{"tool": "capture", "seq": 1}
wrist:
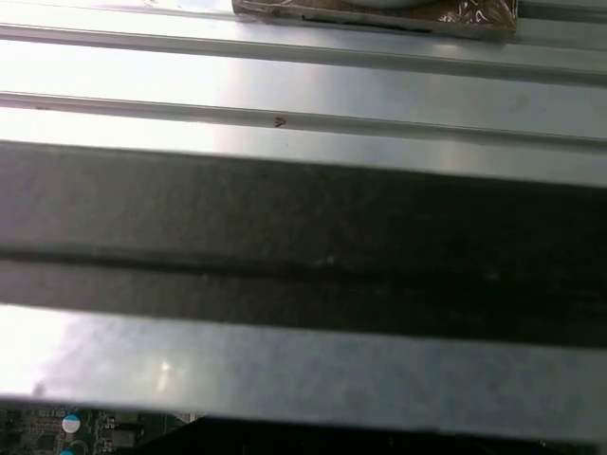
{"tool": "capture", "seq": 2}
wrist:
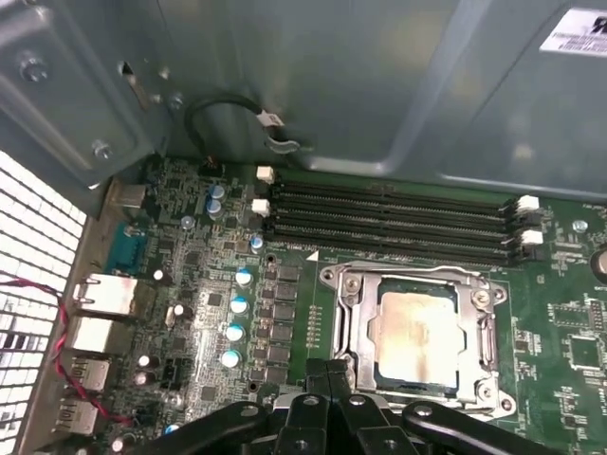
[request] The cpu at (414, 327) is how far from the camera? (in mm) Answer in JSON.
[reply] {"estimate_mm": 190}
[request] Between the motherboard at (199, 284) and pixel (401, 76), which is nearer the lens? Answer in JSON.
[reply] {"estimate": "pixel (401, 76)"}
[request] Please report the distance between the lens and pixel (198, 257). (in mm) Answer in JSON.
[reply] {"estimate_mm": 206}
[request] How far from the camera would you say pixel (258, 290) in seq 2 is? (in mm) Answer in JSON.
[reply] {"estimate_mm": 201}
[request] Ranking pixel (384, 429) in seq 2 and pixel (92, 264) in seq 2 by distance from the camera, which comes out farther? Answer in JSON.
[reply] {"estimate": "pixel (92, 264) in seq 2"}
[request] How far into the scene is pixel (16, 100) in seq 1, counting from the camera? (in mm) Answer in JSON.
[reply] {"estimate_mm": 208}
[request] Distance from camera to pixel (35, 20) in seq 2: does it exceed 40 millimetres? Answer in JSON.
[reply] {"estimate": true}
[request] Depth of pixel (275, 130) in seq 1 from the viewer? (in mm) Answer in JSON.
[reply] {"estimate_mm": 211}
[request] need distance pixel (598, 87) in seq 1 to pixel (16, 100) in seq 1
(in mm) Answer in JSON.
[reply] {"estimate_mm": 332}
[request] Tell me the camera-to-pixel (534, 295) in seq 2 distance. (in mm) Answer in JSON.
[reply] {"estimate_mm": 205}
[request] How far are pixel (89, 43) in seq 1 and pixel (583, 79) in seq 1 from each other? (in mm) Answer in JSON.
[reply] {"estimate_mm": 287}
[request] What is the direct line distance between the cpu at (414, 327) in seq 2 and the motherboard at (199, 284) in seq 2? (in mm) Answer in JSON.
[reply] {"estimate_mm": 114}
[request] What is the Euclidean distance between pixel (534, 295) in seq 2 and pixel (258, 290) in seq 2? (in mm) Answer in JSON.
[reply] {"estimate_mm": 151}
